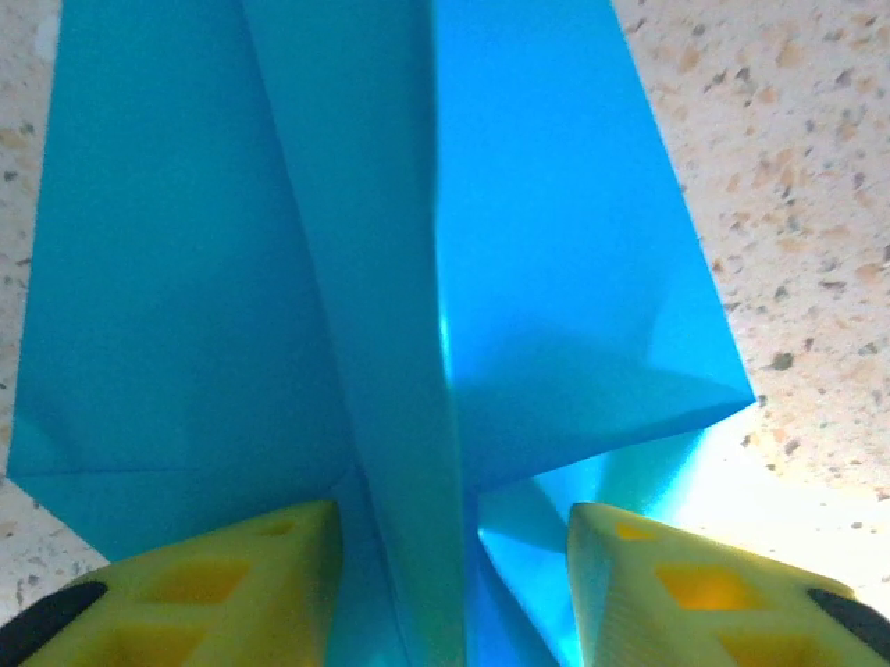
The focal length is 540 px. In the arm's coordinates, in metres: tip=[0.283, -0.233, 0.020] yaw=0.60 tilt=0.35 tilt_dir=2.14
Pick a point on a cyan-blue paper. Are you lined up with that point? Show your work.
Cyan-blue paper: at (369, 256)
Spot straight below the gripper: (452, 528)
Error right in the picture ≈ -0.012 m
Error up in the picture ≈ 0.047 m
Picture right, in the arm's axes = (cos(yaw), sin(yaw)) = (cos(0.60), sin(0.60)) = (0.825, 0.565)
Picture up, in the arm's axes = (-sin(yaw), cos(yaw)) = (-0.565, 0.825)
Move = error right × picture right + error up × picture up = -0.012 × (0.825, 0.565) + 0.047 × (-0.565, 0.825) = (-0.036, 0.032) m
Target = tip + move = (0.283, -0.233) + (-0.036, 0.032) = (0.247, -0.201) m
Length of the move = √((-0.036)² + 0.032²) = 0.048 m
Lined up (within 0.02 m)? 0.048 ≥ 0.02, so no
